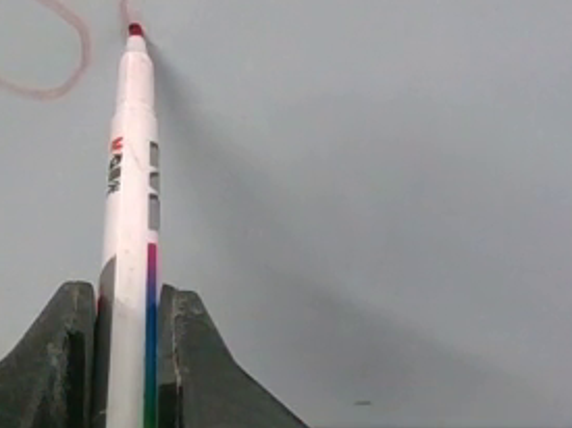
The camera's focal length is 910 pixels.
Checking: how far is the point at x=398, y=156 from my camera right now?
24.3 centimeters
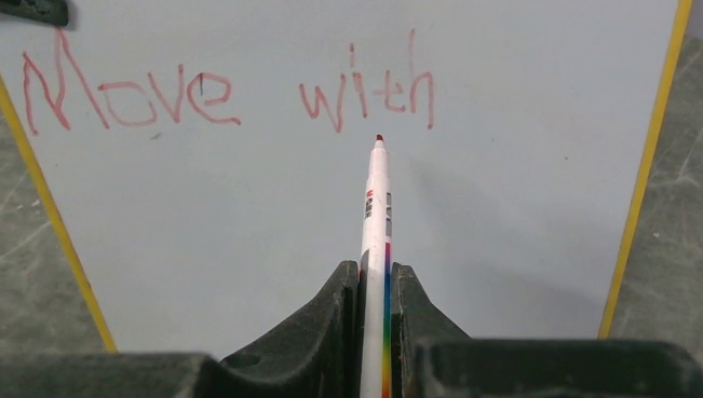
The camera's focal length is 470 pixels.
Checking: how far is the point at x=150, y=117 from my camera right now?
25.7 centimeters
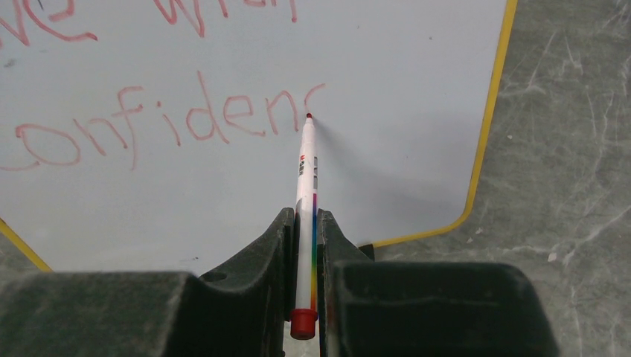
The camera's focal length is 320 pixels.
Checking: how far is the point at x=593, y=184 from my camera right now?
35.0 centimeters
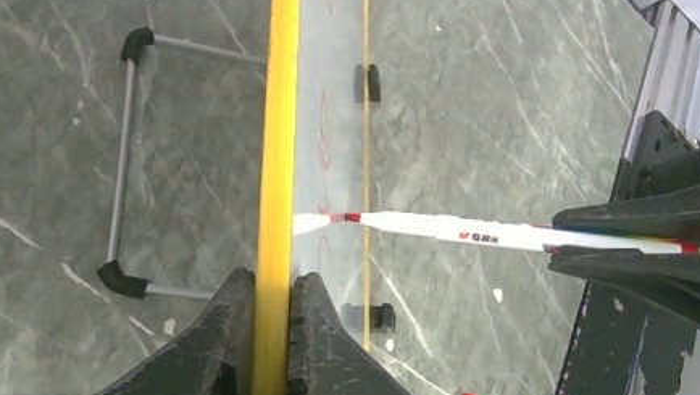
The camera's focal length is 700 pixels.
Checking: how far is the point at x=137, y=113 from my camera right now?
39.1 centimeters
